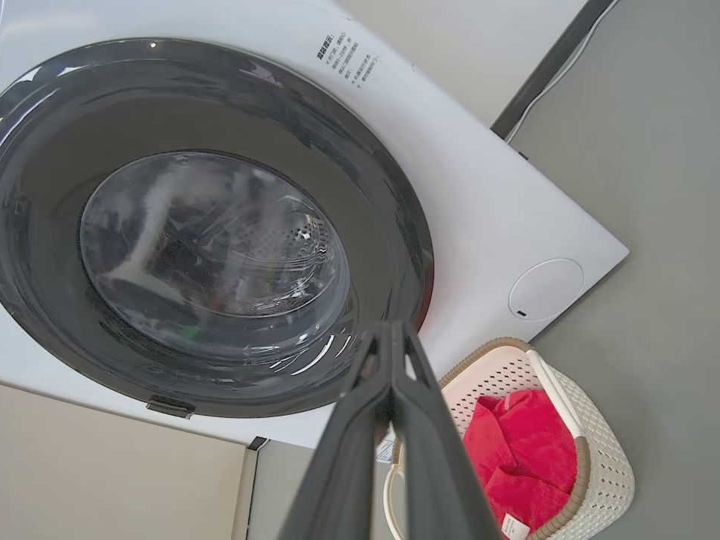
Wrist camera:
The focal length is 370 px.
the spot at pixel (486,368) depth (from camera) - 51 cm
point-to-point distance the spot at pixel (265,412)–the spot at pixel (373,113) - 46 cm
the spot at pixel (520,511) to the spot at pixel (541,67) dist - 100 cm
the spot at pixel (541,67) vs the spot at pixel (1,505) nearer camera - the spot at pixel (541,67)
